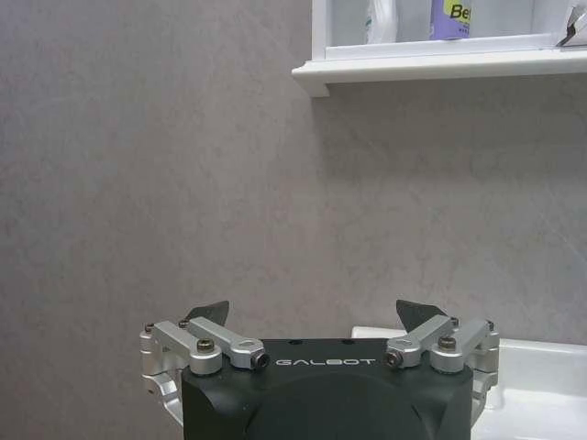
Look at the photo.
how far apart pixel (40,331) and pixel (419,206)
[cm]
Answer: around 72.9 centimetres
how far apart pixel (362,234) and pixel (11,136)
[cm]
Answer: around 62.9 centimetres
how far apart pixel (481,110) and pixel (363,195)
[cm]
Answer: around 20.6 centimetres
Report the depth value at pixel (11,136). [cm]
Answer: around 62.3 centimetres
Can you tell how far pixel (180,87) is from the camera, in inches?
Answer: around 22.9 inches
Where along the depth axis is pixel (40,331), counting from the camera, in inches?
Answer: around 26.9 inches
